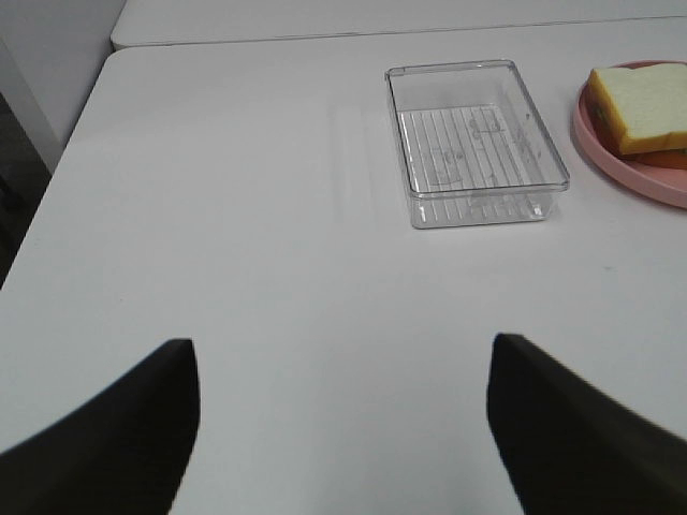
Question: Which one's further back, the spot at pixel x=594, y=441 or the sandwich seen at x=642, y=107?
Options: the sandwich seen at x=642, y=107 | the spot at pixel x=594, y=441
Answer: the sandwich seen at x=642, y=107

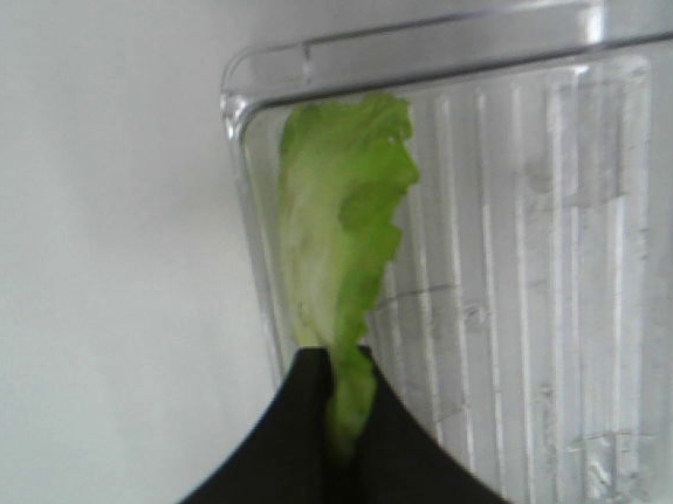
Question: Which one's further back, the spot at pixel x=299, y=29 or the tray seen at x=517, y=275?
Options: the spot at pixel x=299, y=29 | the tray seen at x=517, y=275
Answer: the tray seen at x=517, y=275

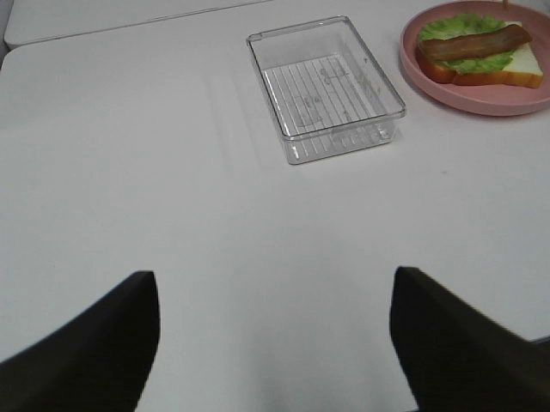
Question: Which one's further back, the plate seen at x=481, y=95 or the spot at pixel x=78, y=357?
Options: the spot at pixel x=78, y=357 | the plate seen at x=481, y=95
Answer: the plate seen at x=481, y=95

